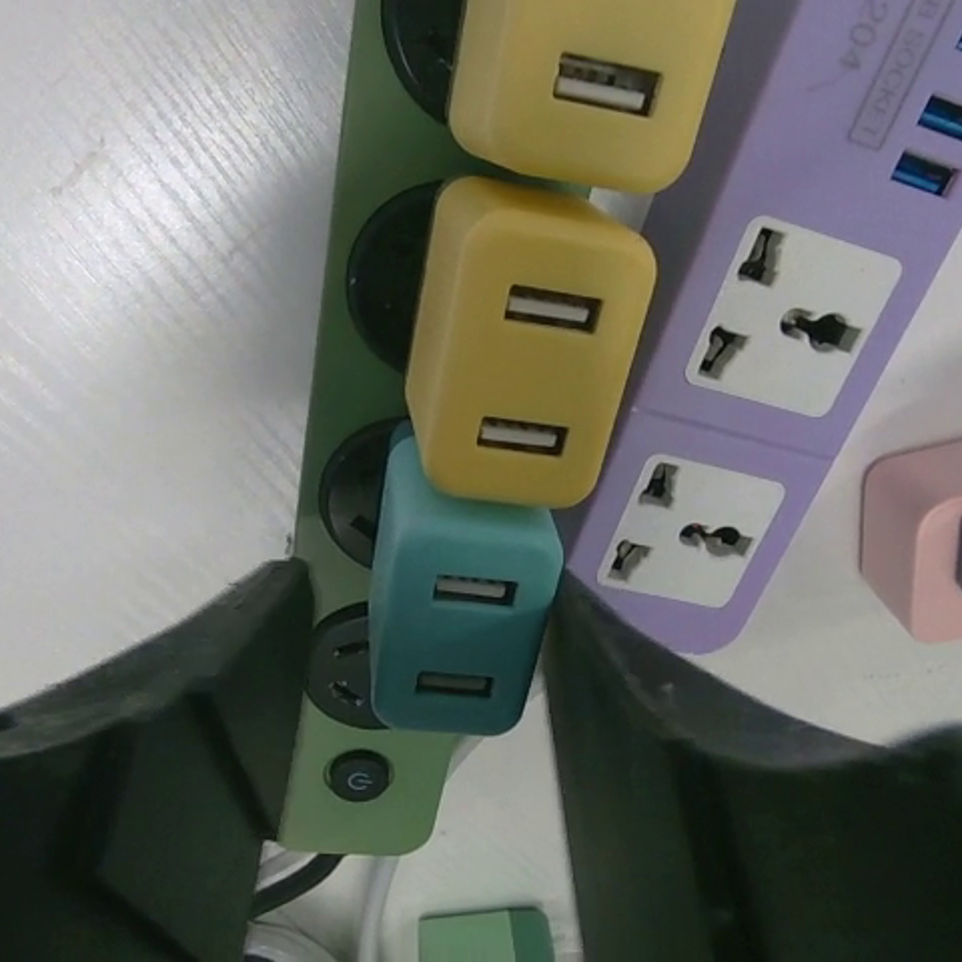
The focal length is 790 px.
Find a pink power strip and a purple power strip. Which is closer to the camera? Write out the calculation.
Pink power strip: at (920, 492), depth ~ 18.4 cm
Purple power strip: at (804, 145), depth ~ 13.5 cm
Compare the depths: 13.5 < 18.4
Closer: purple power strip
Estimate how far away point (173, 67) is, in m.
0.147
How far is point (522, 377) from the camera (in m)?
0.102
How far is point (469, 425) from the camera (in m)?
0.104
